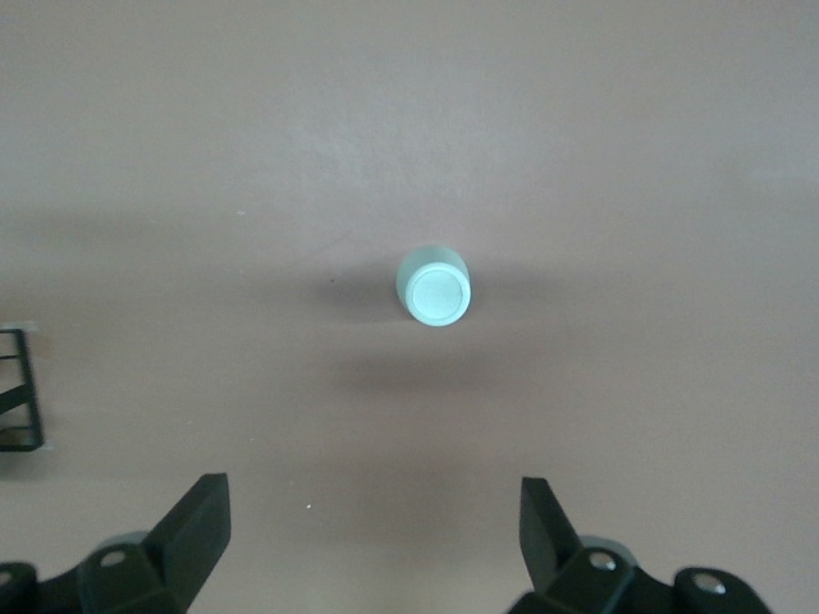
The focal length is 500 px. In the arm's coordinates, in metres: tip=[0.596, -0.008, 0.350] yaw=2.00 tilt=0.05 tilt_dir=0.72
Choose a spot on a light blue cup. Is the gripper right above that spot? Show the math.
Light blue cup: pixel (433, 288)
Where the gripper would land: (393, 311)
Offset right in the picture ≈ 0.035 m
Offset up in the picture ≈ 0.033 m
Picture right, in the arm's axes = (cos(yaw), sin(yaw)) = (cos(2.00), sin(2.00)) = (-0.416, 0.909)
Picture up, in the arm's axes = (-sin(yaw), cos(yaw)) = (-0.909, -0.416)
Move = offset right · picture right + offset up · picture up = 0.035 · (-0.416, 0.909) + 0.033 · (-0.909, -0.416) = (-0.045, 0.018) m
Target = tip + move = (0.596, -0.008) + (-0.045, 0.018) = (0.551, 0.010) m
Distance to move = √((-0.045)² + 0.018²) = 0.048 m
Lined up (within 0.02 m)? 0.048 ≥ 0.02, so no
